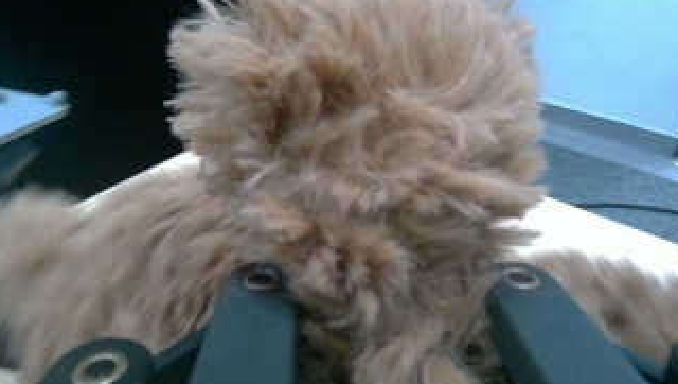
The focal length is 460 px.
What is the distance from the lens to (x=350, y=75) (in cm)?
8.2

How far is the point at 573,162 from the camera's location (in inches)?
60.11

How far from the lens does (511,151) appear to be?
0.085 meters

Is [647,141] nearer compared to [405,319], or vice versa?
[405,319]

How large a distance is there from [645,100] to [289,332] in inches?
70.75

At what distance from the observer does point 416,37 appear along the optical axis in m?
0.084

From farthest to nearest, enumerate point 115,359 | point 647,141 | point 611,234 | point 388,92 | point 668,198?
point 647,141 → point 668,198 → point 611,234 → point 388,92 → point 115,359

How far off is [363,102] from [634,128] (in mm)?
1793

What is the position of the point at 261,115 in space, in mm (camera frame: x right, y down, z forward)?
(-14, -14, 84)

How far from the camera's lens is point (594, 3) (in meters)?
1.469

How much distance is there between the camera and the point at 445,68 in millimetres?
85

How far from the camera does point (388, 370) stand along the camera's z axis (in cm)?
7.8

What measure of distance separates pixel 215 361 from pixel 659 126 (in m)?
1.839

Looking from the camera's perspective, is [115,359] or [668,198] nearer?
[115,359]

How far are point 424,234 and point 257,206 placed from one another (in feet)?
0.101

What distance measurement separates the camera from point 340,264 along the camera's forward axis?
82 millimetres

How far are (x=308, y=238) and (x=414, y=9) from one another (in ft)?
0.152

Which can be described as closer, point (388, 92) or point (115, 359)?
point (115, 359)

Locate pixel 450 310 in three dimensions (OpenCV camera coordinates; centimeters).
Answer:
(2.0, 2.1, 8.2)

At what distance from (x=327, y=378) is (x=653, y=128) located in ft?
5.970

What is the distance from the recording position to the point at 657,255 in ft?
1.202

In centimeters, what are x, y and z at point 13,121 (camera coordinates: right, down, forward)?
(-12.8, -2.7, 17.4)

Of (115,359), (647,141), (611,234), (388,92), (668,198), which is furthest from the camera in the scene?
(647,141)
